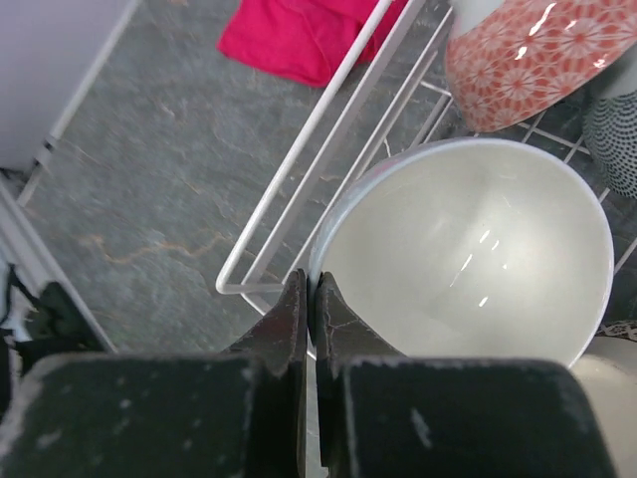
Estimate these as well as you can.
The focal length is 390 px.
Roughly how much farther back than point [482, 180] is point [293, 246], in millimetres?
about 184 mm
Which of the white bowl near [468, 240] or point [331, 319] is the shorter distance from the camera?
point [331, 319]
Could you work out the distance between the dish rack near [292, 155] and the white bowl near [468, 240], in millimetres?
about 88 mm
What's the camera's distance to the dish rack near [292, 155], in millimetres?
about 180 mm
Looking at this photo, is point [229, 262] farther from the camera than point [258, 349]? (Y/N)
Y
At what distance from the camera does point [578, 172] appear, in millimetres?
about 256 mm
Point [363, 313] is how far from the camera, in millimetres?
about 169 mm
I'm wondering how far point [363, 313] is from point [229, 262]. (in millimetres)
about 70 mm
